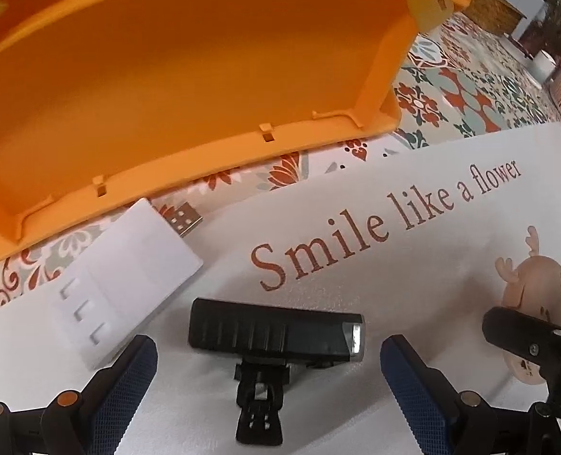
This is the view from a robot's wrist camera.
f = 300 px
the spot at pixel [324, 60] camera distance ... 127 millimetres
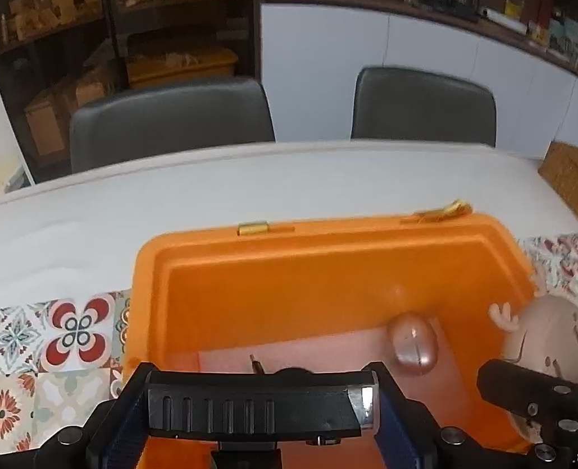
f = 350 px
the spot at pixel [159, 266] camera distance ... 217 millimetres
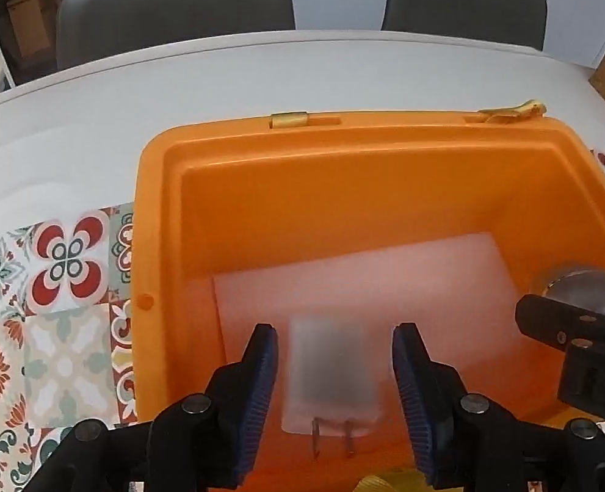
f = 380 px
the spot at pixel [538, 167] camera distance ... 244 millimetres
